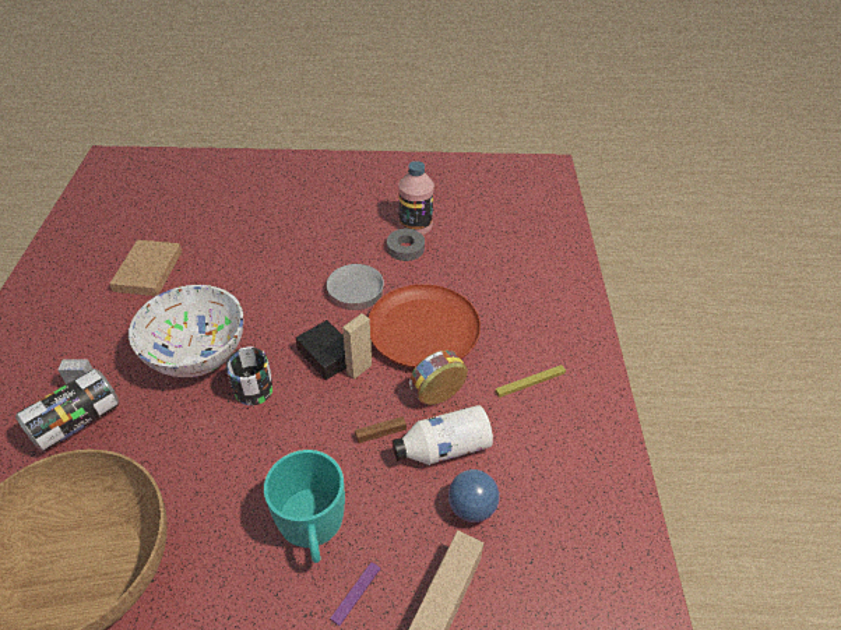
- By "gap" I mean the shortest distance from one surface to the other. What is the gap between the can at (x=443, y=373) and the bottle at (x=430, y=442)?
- approx. 3.8 cm
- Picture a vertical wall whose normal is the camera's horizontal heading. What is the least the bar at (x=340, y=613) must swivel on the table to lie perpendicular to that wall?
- approx. 32°
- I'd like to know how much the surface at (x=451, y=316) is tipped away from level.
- approx. 1°
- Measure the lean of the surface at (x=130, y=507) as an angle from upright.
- approx. 48°
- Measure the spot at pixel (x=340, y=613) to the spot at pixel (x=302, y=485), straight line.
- approx. 17.6 cm
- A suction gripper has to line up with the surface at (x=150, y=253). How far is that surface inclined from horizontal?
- approx. 0°
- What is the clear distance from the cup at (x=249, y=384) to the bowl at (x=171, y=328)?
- approx. 0.7 cm
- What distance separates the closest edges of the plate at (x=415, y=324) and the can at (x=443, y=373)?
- approx. 1.2 cm
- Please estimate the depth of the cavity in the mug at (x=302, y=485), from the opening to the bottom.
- approx. 8.2 cm
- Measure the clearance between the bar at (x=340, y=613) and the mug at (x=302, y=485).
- approx. 5.2 cm
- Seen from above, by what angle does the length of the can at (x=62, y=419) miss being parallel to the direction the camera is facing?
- approx. 43°
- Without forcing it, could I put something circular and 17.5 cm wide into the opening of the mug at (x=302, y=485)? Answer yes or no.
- no
